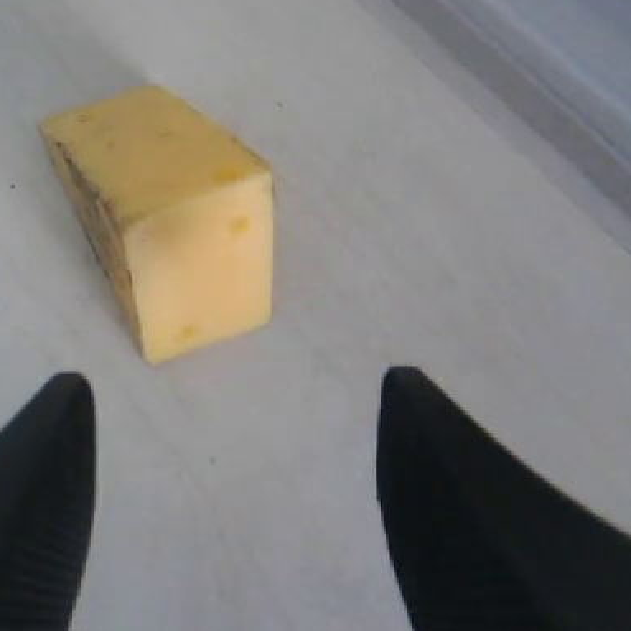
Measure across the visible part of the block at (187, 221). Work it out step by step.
Actual span ≈ 6.2 cm
Endpoints: (127, 92), (239, 333)
Span in pixels = √((239 - 127)² + (333 - 92)²) = 266 px
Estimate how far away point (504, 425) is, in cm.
19.1
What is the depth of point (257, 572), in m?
0.173
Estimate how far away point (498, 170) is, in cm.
22.0
